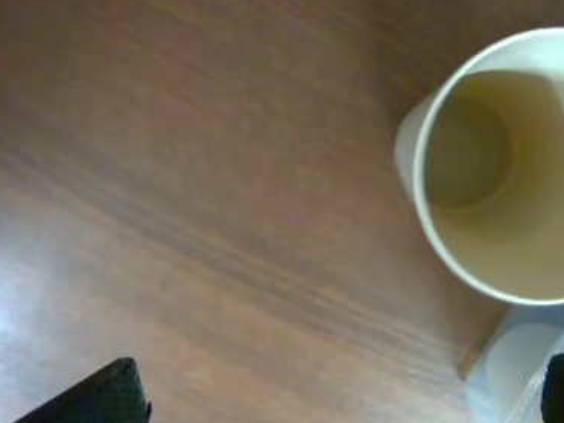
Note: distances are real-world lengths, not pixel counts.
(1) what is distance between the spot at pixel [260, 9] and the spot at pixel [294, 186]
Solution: They're about 11.4 cm apart.
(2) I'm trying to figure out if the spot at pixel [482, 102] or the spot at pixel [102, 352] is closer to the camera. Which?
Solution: Looks like the spot at pixel [482, 102].
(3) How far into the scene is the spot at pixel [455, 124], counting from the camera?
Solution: The depth is 30.8 cm.
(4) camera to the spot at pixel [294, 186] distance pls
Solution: It's about 33.2 cm away.
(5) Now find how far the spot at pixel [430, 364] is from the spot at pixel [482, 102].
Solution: It comes to 18.3 cm.
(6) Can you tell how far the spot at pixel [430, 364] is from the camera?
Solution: Depth: 33.9 cm.
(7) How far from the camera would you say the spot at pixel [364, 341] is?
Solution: 34.3 cm.
